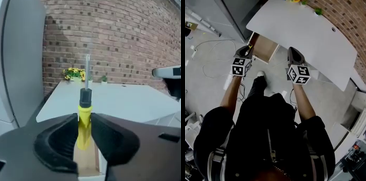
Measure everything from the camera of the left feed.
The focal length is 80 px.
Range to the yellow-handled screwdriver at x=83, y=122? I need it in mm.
110 mm
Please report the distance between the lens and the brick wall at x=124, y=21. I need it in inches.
25.6 in
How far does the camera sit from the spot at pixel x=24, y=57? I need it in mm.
372 mm
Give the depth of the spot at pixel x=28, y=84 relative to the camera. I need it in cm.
47.4 cm
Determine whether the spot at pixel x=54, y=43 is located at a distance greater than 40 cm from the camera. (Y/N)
Y
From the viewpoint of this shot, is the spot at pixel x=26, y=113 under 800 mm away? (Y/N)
Y
